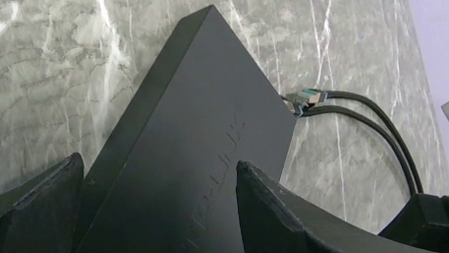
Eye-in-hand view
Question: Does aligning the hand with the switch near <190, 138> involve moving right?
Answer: Yes

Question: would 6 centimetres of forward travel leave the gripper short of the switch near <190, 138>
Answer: No

